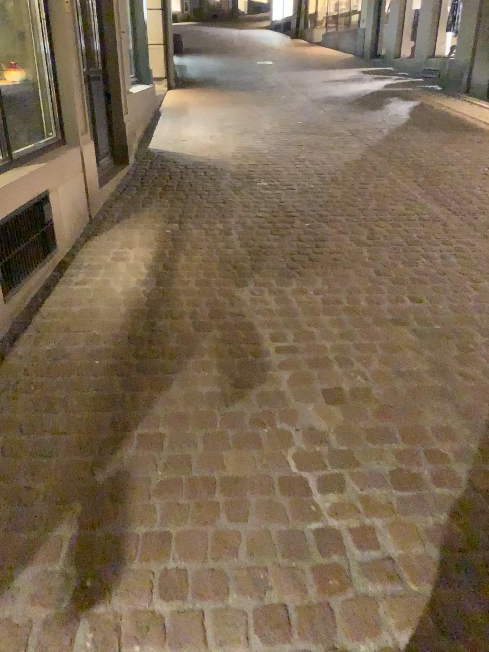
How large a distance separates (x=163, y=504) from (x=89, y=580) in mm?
288

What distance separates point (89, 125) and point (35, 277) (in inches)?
72.4

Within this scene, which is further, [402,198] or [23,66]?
[402,198]

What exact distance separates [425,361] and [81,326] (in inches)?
59.1

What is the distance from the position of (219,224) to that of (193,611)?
8.72ft

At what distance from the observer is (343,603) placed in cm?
132

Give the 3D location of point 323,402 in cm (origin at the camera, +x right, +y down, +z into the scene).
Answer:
(30, 31, 200)

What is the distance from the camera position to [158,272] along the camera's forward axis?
2.93 meters

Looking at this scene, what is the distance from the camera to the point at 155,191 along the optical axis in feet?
13.8

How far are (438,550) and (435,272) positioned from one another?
73.4 inches

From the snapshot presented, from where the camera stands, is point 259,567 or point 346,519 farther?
point 346,519

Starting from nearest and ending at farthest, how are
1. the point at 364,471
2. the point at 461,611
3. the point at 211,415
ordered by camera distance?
the point at 461,611 < the point at 364,471 < the point at 211,415

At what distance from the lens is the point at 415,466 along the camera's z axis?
5.67ft

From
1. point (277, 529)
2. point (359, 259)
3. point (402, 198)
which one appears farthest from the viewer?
point (402, 198)

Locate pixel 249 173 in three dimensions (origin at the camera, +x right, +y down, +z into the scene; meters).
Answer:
(0.05, -1.25, 4.66)

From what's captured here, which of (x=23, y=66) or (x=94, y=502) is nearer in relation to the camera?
(x=94, y=502)

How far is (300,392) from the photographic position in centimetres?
205

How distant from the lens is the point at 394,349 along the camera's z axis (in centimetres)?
232

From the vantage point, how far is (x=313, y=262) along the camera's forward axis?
3092 millimetres

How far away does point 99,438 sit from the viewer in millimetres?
1798

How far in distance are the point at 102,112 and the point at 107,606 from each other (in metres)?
3.82

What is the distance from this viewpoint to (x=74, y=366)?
2.16 meters

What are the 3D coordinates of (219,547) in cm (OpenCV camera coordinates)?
(-7, 61, 145)
